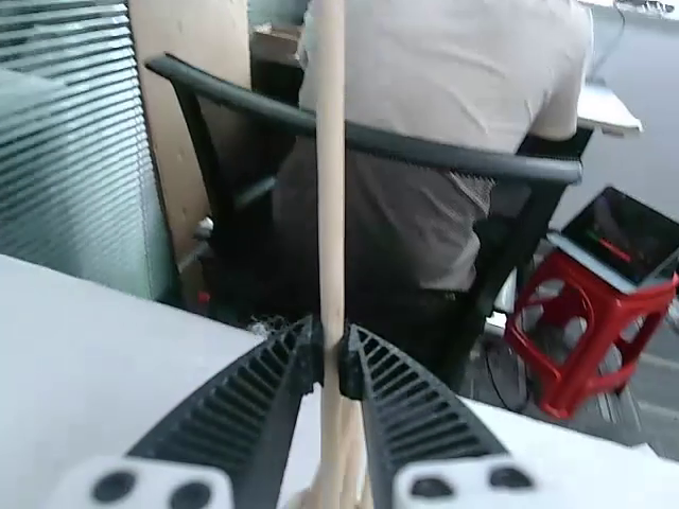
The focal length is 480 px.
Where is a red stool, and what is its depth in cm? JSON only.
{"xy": [588, 297], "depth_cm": 123.5}
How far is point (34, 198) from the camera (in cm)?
86.8
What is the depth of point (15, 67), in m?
0.754
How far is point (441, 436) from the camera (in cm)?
8.9
